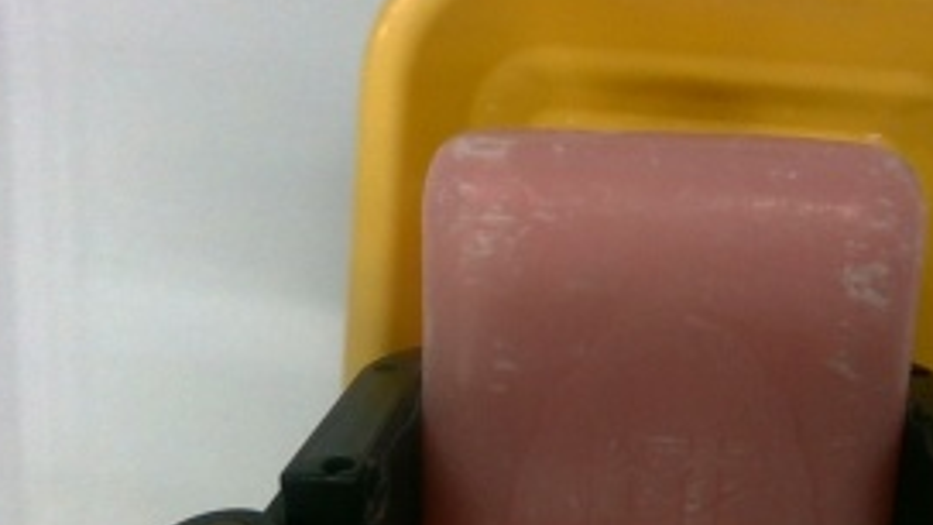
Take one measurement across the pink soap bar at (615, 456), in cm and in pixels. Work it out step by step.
True span ≈ 4.5 cm
Edge pixels: (428, 455), (894, 459)
Span in pixels = √((894 − 428)² + (459 − 455)²) = 466 px
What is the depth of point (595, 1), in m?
0.094
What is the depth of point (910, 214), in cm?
6.5
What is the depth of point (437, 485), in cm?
7.6
